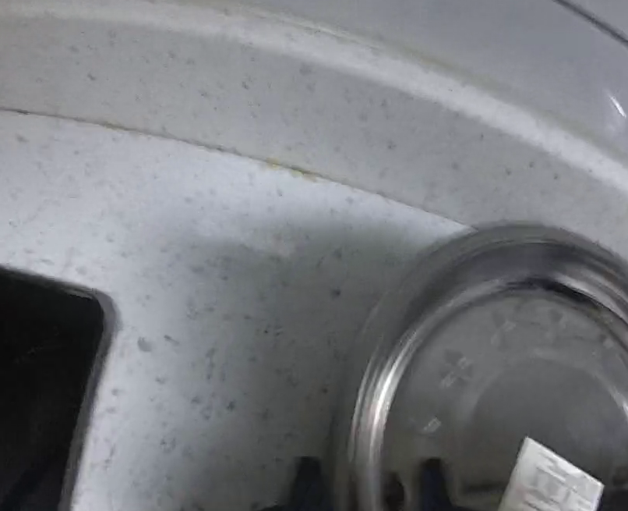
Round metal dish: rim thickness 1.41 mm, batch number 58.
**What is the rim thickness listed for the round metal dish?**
The listed rim thickness is 1.41 mm.

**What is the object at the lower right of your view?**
It is a round, shiny metal dish, like a steel plate, with a small pale label on it.

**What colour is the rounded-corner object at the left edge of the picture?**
Black or very dark

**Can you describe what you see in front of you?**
I'm looking down at a pale, speckled surface with a curved raised border running across the top. A round, shiny metal dish with a small white label sits at the lower right, and part of a dark object with a rounded corner shows at the left. Dark, blurry tips, probably my gripper's, poke in at the bottom edge.

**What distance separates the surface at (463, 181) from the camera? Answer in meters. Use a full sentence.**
The image puts the surface at (463, 181) at a depth of 0.161 metres.

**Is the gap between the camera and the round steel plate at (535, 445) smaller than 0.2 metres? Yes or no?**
Yes

